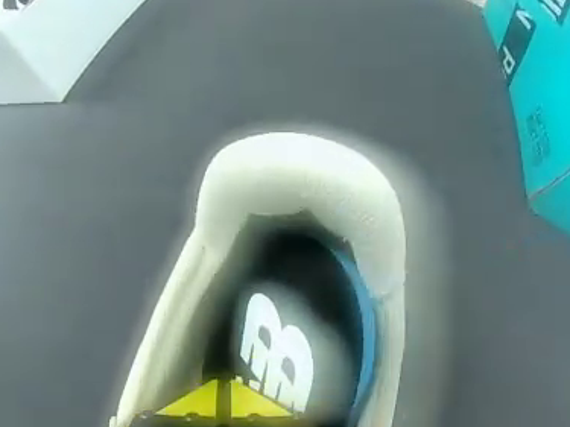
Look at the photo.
Q1. Give the depth of the spot at (458,73) relative to the camera. Measure in cm. Roughly is fine. Return JSON.
A1. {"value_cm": 23}

Q2. Depth check: which is nearer the camera, the spot at (494,236) or the spot at (443,93)? Return JSON.
A2. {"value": "spot at (494,236)"}

Q3. is the spot at (218,136) nearer to camera compared to the spot at (195,61)
Return JSON.
A3. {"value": true}

Q4. What is the Euclidean distance between the spot at (218,136) and the spot at (98,404)? Measure in cm. Roughly is fine. Return JSON.
A4. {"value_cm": 18}

Q5. depth from camera for the spot at (353,123)
Measure in cm. Roughly is fine. Return JSON.
A5. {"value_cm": 21}

Q6. Distance of the spot at (494,236) relative to the spot at (353,123)? Measure in cm. Roughly is fine. Return JSON.
A6. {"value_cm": 12}

